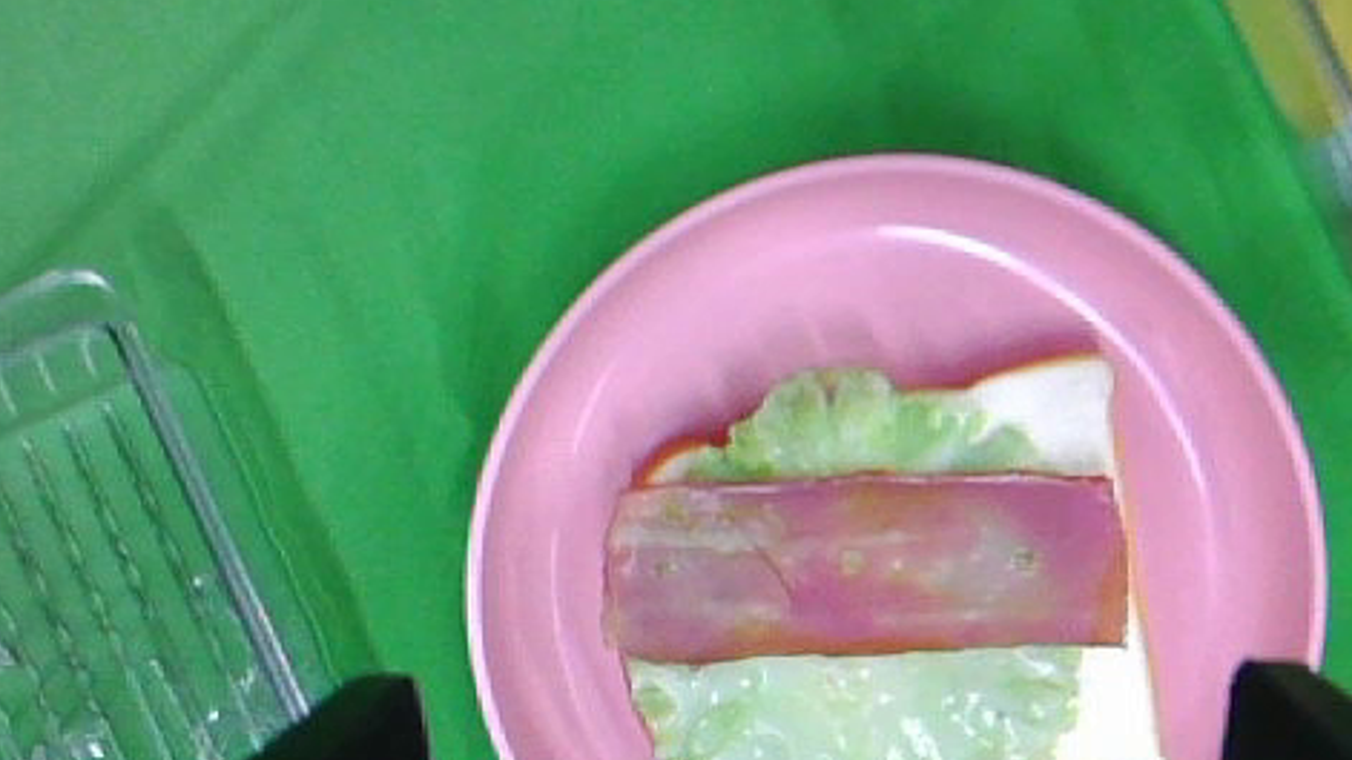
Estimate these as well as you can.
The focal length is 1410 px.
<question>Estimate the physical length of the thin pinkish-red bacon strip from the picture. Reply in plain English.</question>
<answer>Based on the photo, the length of the thin pinkish-red bacon strip is estimated at 12.6cm.</answer>
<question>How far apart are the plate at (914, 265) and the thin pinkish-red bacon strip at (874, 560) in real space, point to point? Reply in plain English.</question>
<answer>The vector from the plate at (914, 265) to the thin pinkish-red bacon strip at (874, 560) has a length of 7.7cm.</answer>
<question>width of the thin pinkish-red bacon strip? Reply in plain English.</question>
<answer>The estimated width of the thin pinkish-red bacon strip is 4.3cm.</answer>
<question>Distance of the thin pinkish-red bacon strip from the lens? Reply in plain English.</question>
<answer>The thin pinkish-red bacon strip has a depth from the camera of 34.5cm.</answer>
